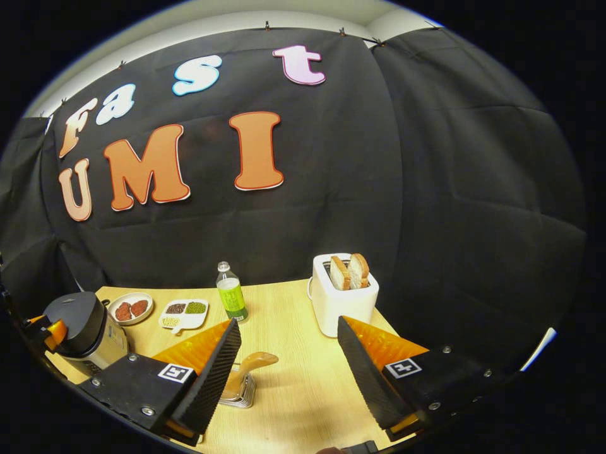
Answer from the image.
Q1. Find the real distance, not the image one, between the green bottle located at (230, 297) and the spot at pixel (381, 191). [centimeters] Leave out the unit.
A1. 66.9

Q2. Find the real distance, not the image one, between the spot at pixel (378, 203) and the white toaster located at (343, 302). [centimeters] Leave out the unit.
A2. 51.4

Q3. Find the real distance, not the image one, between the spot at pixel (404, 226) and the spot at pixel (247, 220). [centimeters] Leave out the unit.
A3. 61.5

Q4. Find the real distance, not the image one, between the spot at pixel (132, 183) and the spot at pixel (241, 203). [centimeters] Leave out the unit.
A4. 43.7

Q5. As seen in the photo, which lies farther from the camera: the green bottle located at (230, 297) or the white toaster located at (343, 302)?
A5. green bottle

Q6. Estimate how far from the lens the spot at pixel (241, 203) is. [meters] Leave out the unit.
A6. 0.661

